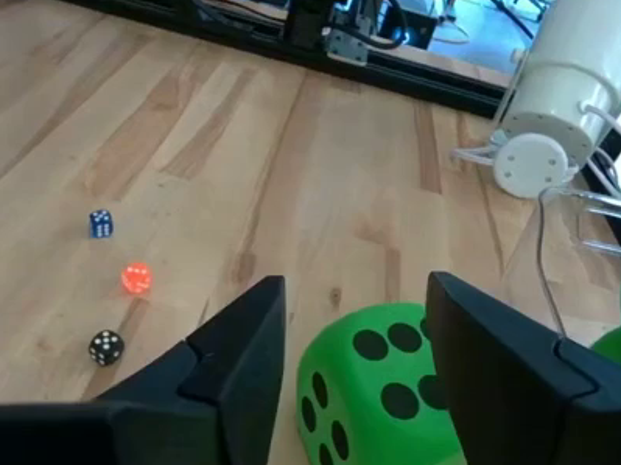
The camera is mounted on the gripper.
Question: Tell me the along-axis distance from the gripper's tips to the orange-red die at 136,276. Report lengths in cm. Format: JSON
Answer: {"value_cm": 19.1}

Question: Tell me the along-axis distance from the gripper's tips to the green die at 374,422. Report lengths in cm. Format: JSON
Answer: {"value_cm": 7.0}

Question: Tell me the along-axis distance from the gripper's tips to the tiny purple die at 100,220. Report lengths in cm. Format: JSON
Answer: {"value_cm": 22.8}

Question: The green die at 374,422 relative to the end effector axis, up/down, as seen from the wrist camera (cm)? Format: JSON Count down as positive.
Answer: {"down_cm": 9.6}

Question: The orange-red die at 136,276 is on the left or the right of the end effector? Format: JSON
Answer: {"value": "left"}

